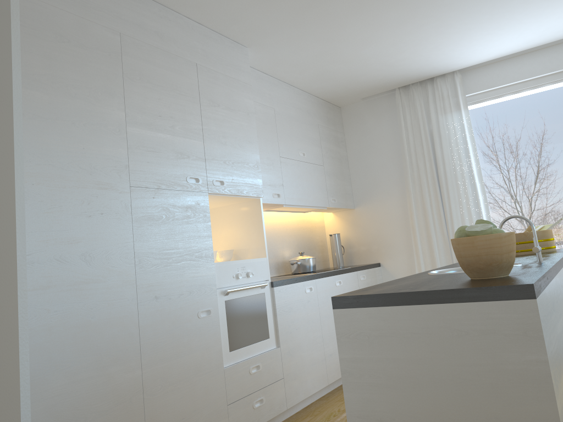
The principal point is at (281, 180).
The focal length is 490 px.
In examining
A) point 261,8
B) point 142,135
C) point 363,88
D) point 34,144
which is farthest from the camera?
point 363,88

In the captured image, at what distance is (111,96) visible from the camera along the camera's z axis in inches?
99.1

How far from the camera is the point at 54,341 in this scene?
2.02 metres

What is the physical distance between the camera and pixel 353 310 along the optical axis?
1545 millimetres

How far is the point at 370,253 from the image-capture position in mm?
5151

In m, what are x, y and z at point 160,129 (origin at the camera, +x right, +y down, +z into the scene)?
(-0.69, -0.29, 2.76)

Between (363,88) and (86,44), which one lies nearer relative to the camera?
(86,44)

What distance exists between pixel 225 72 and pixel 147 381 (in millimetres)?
2028

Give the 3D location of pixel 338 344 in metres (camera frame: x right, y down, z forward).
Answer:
(0.18, 0.53, 1.56)

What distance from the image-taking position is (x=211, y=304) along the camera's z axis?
2850mm

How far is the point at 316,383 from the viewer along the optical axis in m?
3.64

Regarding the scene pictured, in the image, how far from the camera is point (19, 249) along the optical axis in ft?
3.31

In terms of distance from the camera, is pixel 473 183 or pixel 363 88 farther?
pixel 363 88

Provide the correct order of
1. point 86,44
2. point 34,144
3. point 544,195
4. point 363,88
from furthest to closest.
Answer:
point 363,88 → point 544,195 → point 86,44 → point 34,144

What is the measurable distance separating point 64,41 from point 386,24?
88.6 inches

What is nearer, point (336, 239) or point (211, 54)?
point (211, 54)

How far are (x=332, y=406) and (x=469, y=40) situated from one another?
3092mm

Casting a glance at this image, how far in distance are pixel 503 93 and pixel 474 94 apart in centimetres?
26

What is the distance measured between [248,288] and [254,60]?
1845mm

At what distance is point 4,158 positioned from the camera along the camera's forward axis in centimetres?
106

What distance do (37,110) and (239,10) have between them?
1499 millimetres

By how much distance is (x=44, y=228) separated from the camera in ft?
6.82

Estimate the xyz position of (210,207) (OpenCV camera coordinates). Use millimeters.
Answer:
(-541, 210, 3697)
